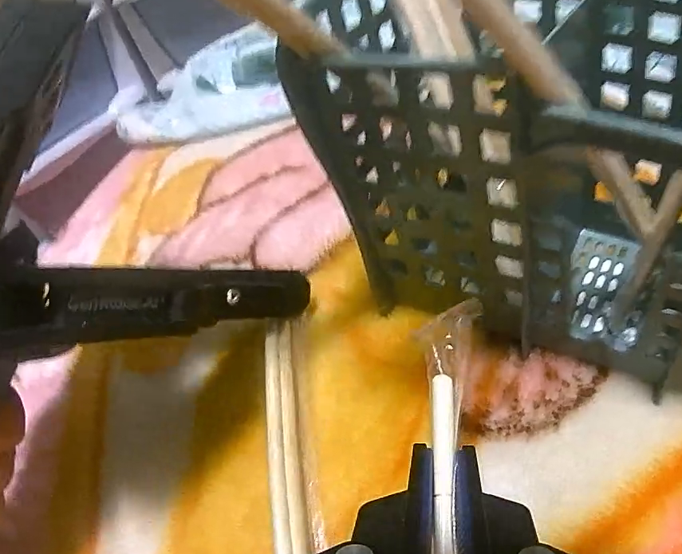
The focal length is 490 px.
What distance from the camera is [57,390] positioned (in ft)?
0.779

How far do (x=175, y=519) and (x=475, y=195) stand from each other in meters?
0.155

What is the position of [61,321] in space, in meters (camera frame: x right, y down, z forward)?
(-0.067, 0.008, 0.102)

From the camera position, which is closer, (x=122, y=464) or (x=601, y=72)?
(x=601, y=72)

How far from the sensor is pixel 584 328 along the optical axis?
0.144 meters

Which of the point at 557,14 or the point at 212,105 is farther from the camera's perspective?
the point at 212,105

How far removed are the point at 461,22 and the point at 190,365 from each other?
0.574ft

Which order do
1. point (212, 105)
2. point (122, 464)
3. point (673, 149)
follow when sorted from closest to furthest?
point (673, 149), point (122, 464), point (212, 105)

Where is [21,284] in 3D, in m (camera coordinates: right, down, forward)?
(-0.077, -0.001, 0.099)

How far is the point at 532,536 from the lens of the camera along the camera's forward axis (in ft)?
0.248

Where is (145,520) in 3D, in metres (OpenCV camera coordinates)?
(-0.083, 0.092, 0.168)

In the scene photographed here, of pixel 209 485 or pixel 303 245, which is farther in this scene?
pixel 303 245

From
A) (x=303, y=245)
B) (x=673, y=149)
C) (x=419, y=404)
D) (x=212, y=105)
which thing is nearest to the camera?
(x=673, y=149)

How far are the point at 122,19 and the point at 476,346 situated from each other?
728mm

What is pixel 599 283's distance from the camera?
0.543ft

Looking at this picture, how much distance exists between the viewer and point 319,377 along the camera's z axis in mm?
183

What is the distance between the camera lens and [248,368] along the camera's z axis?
19.8cm

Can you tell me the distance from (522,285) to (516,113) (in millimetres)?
62

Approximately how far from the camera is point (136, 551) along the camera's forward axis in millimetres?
160

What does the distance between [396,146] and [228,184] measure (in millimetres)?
197

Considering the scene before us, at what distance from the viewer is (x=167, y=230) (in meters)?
0.292

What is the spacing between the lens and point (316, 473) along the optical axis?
0.157 meters

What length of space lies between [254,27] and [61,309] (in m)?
0.450
